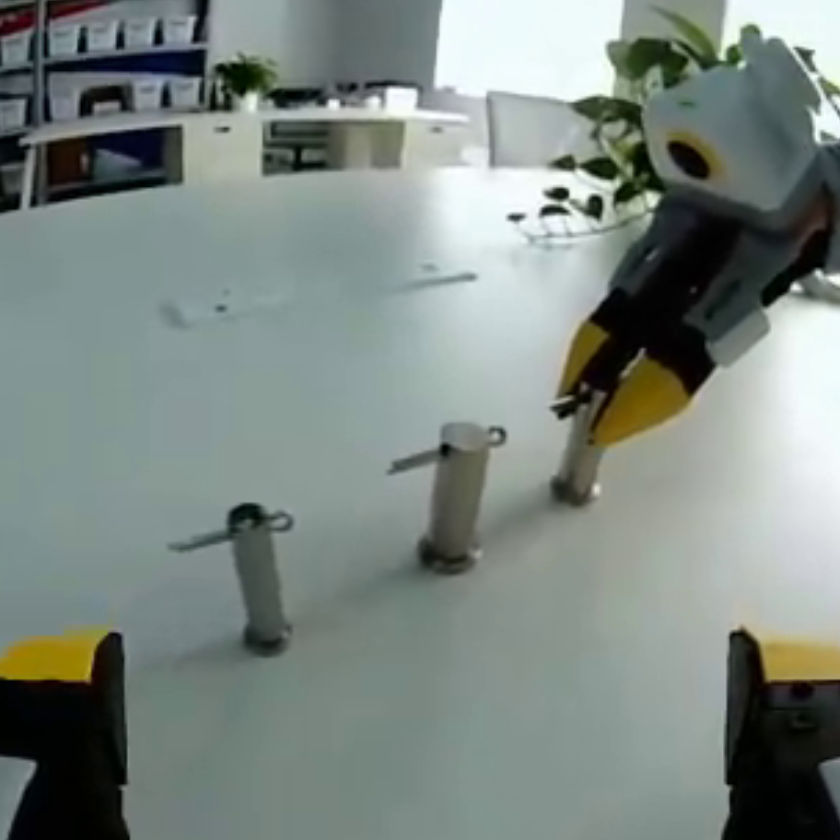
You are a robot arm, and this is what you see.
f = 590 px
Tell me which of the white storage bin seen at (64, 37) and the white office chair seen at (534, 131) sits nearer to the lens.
white office chair

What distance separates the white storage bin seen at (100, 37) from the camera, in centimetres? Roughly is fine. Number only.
368

